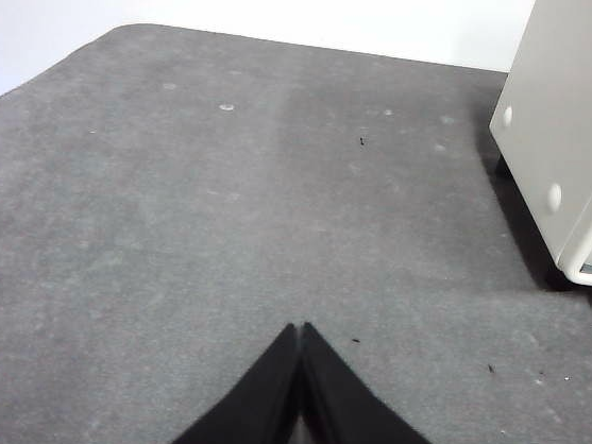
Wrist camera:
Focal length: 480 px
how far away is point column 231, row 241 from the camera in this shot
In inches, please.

Roughly 13.0 in.

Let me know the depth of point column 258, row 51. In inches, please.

26.3 in or so.

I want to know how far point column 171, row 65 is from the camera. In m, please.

It's roughly 0.594 m from the lens.

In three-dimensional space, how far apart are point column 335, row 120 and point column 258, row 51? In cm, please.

approx 22.3 cm

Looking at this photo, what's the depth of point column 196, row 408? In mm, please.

Approximately 231 mm.

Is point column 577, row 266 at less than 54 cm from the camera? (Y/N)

Y

